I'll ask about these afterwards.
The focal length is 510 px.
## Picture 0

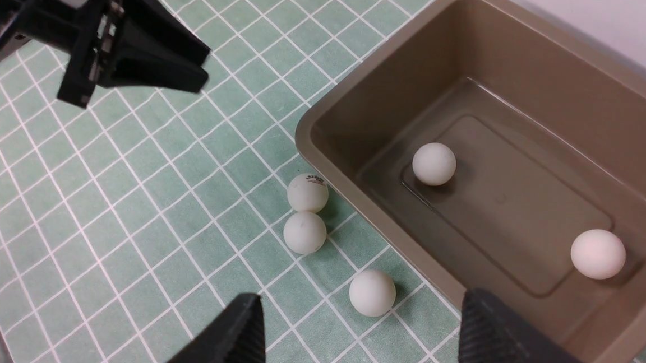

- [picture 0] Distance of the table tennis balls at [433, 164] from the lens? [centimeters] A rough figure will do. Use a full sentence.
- The table tennis balls at [433, 164] appears at a camera distance of 47 centimetres.
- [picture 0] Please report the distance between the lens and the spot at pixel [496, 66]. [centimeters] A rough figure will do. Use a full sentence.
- The range from the camera to the spot at pixel [496, 66] is 50 centimetres.
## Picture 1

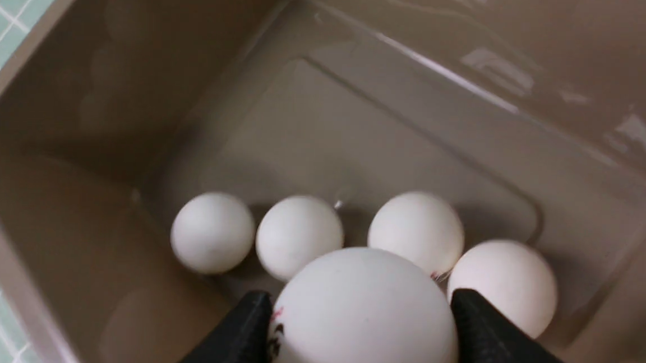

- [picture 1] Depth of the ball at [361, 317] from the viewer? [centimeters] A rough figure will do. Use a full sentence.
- Relative to the camera, the ball at [361, 317] sits at a depth of 10 centimetres.
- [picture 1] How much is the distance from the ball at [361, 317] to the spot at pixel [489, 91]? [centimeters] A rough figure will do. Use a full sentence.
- The straight-line distance between the ball at [361, 317] and the spot at pixel [489, 91] is 21 centimetres.
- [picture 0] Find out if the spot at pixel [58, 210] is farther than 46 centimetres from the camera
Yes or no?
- yes
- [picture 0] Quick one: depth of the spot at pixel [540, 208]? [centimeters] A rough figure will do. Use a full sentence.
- The spot at pixel [540, 208] is at a depth of 46 centimetres.
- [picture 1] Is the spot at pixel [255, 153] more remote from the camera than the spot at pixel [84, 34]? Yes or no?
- yes
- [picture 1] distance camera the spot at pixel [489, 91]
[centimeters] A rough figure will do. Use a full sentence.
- From where the picture was taken, the spot at pixel [489, 91] is about 28 centimetres away.
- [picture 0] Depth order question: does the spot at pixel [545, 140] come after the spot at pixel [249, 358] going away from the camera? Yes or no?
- yes
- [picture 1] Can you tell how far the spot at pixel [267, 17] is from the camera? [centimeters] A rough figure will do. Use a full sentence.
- The estimated depth of the spot at pixel [267, 17] from the camera is 34 centimetres.
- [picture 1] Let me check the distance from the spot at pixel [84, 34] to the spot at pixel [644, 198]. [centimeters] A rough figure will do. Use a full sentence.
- The direct distance between the spot at pixel [84, 34] and the spot at pixel [644, 198] works out to 28 centimetres.
